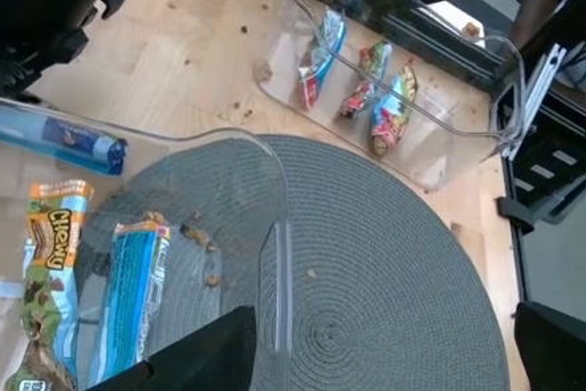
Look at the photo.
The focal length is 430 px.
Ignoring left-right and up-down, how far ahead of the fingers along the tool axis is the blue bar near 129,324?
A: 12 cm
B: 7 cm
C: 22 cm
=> A
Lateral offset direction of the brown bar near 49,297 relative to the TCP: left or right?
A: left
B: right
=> A
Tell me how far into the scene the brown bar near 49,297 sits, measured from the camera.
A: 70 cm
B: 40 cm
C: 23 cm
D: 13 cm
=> C
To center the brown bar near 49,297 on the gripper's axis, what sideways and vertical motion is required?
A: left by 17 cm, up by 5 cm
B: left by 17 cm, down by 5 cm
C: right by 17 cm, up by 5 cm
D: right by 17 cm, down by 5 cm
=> B
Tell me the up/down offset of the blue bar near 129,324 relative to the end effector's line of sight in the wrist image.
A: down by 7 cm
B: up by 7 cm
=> A
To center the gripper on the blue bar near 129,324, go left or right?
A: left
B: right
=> A
